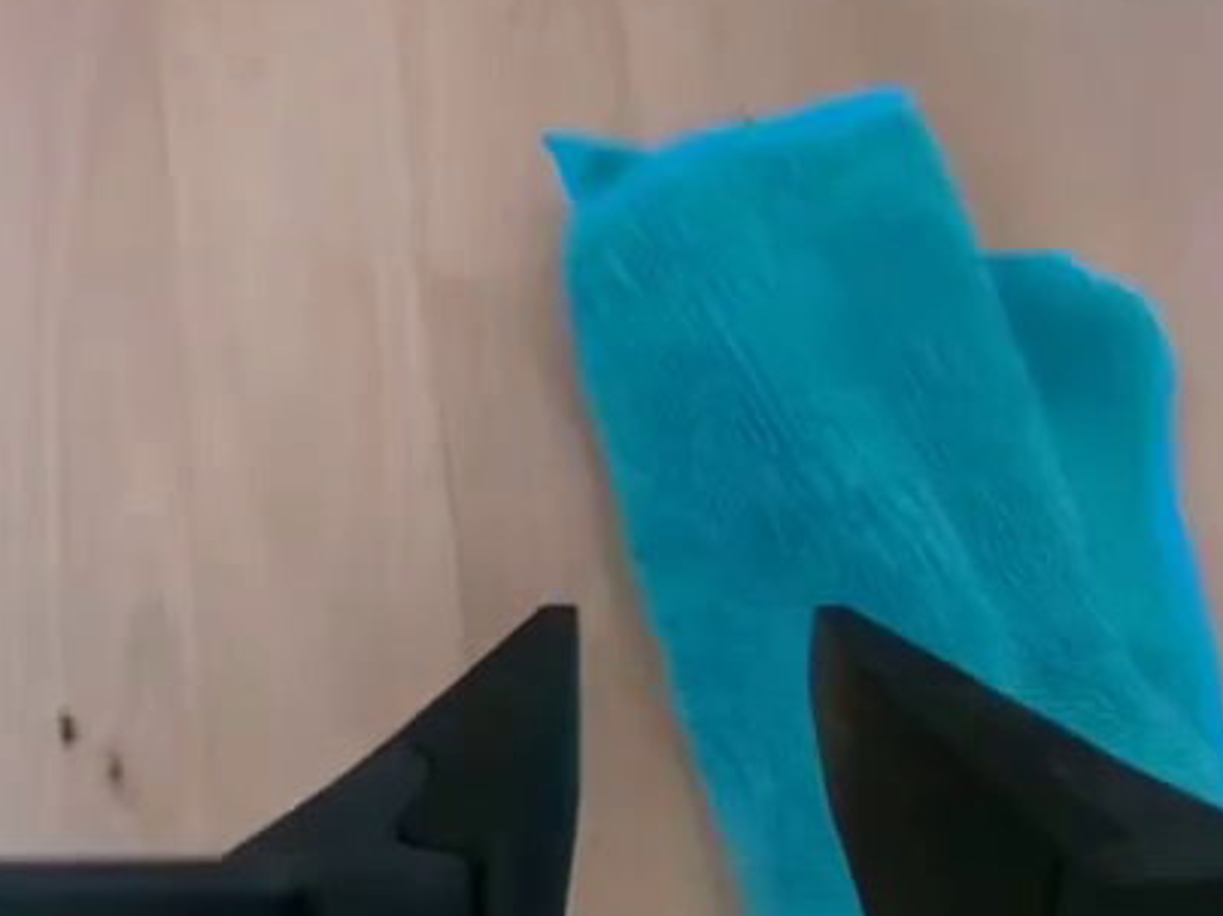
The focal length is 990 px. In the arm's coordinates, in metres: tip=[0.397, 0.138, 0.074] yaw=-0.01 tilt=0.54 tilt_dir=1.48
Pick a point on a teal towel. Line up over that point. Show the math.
Teal towel: pixel (884, 398)
Spot straight below the gripper: (647, 677)
Offset right in the image ≈ 0.042 m
Offset up in the image ≈ 0.049 m
Image right, in the arm's axes = (cos(yaw), sin(yaw)) = (cos(-0.01), sin(-0.01)) = (1.000, -0.010)
Image up, in the arm's axes = (-sin(yaw), cos(yaw)) = (0.010, 1.000)
Move = offset right × image right + offset up × image up = 0.042 × (1.000, -0.010) + 0.049 × (0.010, 1.000) = (0.042, 0.049) m
Goal = tip + move = (0.397, 0.138) + (0.042, 0.049) = (0.439, 0.187) m
Length of the move = √(0.042² + 0.049²) = 0.065 m
Lined up before moving (within 0.02 m)? 0.065 ≥ 0.02, so no
